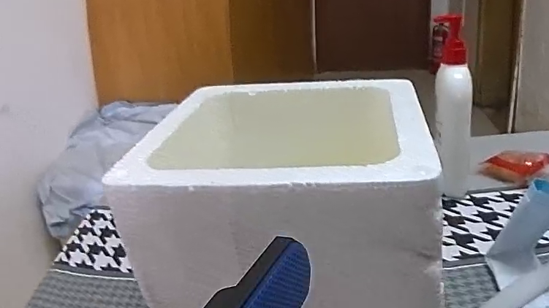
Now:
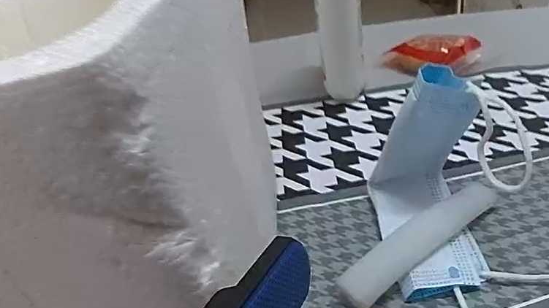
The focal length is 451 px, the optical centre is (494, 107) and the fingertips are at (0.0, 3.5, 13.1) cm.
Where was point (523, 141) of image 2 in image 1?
out of view
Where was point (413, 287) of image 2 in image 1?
out of view
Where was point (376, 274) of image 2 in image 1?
out of view
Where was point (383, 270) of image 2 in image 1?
out of view
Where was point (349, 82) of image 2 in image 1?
[459, 185]
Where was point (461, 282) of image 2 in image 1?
out of view
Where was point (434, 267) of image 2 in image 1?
[536, 306]
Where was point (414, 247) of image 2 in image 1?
[523, 294]
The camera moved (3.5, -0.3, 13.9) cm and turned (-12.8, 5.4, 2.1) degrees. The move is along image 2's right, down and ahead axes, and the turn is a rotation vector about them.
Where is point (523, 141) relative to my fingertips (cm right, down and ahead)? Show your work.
In image 1: out of view, so can't triangulate
Depth: about 31.8 cm
Right of the camera = (x - centre x) * depth / focal length = (523 - 494) * 31.8 / 451 = 2.0 cm
Down from the camera = (y - centre y) * depth / focal length = (141 - 107) * 31.8 / 451 = 2.4 cm
From the fingertips = (right, down, depth) - fingertips = (2.0, 2.4, 31.8) - (0.0, 3.5, 13.1) = (2.0, -1.1, 18.7) cm
Would the fingertips close on that exact spot? no
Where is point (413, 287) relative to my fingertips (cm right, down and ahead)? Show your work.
In image 1: out of view, so can't triangulate
Depth: about 20.2 cm
Right of the camera: about -3.9 cm
Down from the camera: about 8.6 cm
From the fingertips = (right, down, depth) - fingertips = (-3.9, 8.6, 20.2) - (0.0, 3.5, 13.1) = (-3.9, 5.1, 7.1) cm
Would the fingertips close on that exact spot? no
